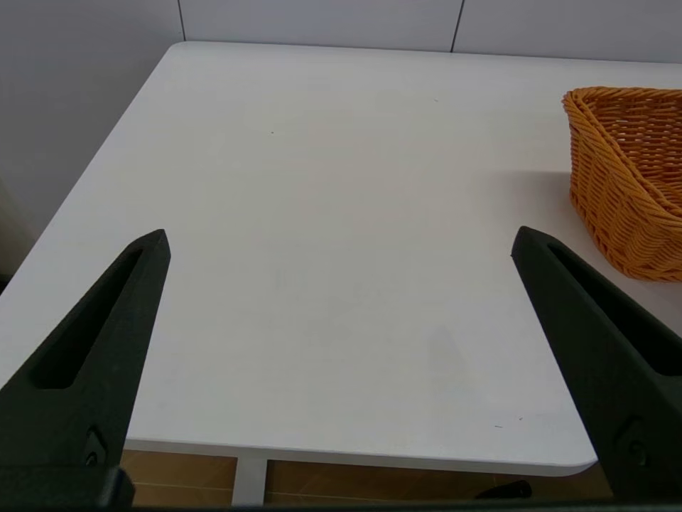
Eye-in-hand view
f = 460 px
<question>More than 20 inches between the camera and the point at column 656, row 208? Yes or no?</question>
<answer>No</answer>
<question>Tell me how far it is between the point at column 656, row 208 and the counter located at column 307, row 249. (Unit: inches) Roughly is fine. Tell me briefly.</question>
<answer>About 10 inches apart.</answer>
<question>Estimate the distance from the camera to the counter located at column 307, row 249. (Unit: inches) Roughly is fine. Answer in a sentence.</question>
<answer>It's roughly 15 inches from the lens.</answer>
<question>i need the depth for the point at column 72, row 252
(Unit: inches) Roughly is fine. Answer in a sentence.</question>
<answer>I'd estimate 14 inches.</answer>
